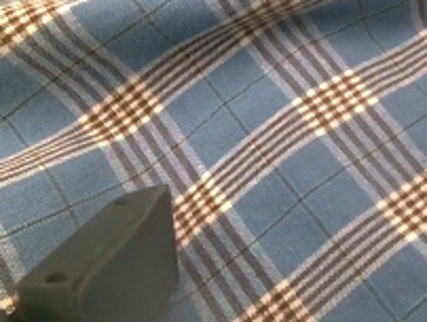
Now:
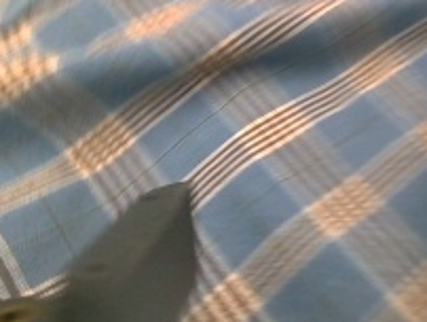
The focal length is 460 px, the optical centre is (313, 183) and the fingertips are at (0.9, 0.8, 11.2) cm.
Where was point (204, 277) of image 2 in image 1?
[248, 283]
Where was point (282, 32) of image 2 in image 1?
out of view
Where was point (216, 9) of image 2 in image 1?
out of view
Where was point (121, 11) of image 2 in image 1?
out of view
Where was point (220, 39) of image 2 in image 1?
out of view
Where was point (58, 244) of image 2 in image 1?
[67, 229]
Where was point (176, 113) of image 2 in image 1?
[212, 77]
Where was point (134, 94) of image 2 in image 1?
[161, 51]
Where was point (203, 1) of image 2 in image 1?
out of view
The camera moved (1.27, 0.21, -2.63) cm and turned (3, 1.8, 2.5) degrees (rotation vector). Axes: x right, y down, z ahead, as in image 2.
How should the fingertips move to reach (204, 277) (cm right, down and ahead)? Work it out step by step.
Same point in image 1: (248, 283)
Lens distortion: small
Without the rotation = (248, 283) rotated by (-3, -1.8, -2.5) degrees = (237, 312)
Disparity in y = 312 - 277 = 35 px
Pixels from centre = 312 - 183 = 129 px
Depth = (focal length * move down - pixels from centre * move ahead) / disparity = (460 * 0.21 - 129 * (-2.63)) / 35 = (96.6 - (-339.27)) / 35 = 435.87 / 35 = 12.5 cm
Right of the camera = (x - centre x) * depth / focal length = (204 - 313) * 12.5 / 460 = -3.0 cm
Down from the camera = (y - centre y) * depth / focal length = (277 - 183) * 12.5 / 460 = 2.6 cm
Offset = (right, down, depth) - fingertips = (-3.0, 2.6, 12.5) - (0.9, 0.8, 11.2) = (-3.9, 1.8, 1.3) cm
Between the fingers? no
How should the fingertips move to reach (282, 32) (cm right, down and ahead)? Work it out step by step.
Same point in image 1: out of view, so can't triangulate
Depth ~ 14.4 cm
Right of the camera = (x - centre x) * depth / focal length = (282 - 313) * 14.4 / 460 = -1.0 cm
Down from the camera = (y - centre y) * depth / focal length = (32 - 183) * 14.4 / 460 = -4.7 cm
Offset = (right, down, depth) - fingertips = (-1.0, -4.7, 14.4) - (0.9, 0.8, 11.2) = (-1.9, -5.5, 3.2) cm
Between the fingers? no
